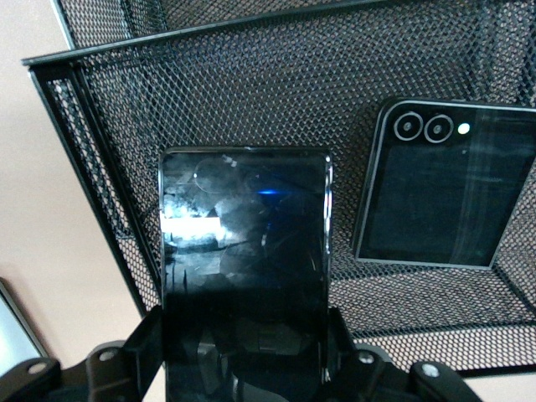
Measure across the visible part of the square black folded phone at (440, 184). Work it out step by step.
True span ≈ 7.0 cm
Edges: (366, 177), (519, 192)
Span in pixels = √((519 − 366)² + (192 − 177)²) = 154 px
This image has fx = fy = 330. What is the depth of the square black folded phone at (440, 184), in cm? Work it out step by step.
Depth = focal length × true span ÷ span in pixels = 330 × 7.0 ÷ 154 = 15.0 cm
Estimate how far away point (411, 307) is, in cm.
23.5
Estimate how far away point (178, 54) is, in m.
0.13
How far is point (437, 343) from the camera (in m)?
0.21
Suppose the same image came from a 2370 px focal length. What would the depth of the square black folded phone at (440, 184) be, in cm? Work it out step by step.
Depth = focal length × true span ÷ span in pixels = 2370 × 7.0 ÷ 154 = 107.7 cm
